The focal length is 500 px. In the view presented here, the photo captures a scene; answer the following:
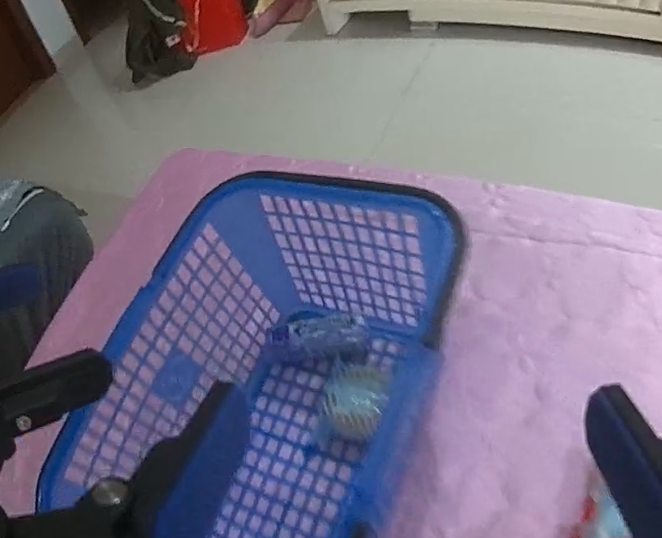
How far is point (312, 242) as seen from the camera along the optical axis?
34.1 cm

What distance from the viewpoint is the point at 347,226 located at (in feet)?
1.030

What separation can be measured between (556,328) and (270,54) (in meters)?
1.585

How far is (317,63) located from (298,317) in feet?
4.285

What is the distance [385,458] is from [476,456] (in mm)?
130

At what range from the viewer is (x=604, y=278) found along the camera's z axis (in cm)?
34.6

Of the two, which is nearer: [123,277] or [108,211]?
[123,277]

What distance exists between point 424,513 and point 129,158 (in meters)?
1.497

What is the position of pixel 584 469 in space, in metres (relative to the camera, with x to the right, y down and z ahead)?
(0.157, 0.131, 0.271)

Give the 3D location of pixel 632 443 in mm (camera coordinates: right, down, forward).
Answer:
(58, 35, 81)

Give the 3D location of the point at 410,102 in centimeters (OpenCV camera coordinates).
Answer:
(20.2, -43.9, 125.3)

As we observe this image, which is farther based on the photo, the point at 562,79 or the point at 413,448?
the point at 562,79

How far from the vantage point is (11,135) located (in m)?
2.065

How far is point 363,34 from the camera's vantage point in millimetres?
1554

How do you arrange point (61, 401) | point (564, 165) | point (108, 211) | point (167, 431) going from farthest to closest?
point (108, 211) → point (564, 165) → point (167, 431) → point (61, 401)

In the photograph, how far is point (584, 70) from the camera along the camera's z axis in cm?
115.8

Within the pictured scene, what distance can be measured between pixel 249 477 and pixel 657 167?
1.029 metres

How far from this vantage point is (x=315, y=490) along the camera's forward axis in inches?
12.50

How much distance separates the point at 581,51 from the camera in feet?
3.972

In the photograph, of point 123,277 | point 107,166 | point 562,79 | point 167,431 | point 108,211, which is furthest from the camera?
point 107,166

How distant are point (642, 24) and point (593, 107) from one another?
381mm

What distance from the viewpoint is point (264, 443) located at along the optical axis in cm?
34.8

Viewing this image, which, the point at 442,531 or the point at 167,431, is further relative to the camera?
the point at 167,431
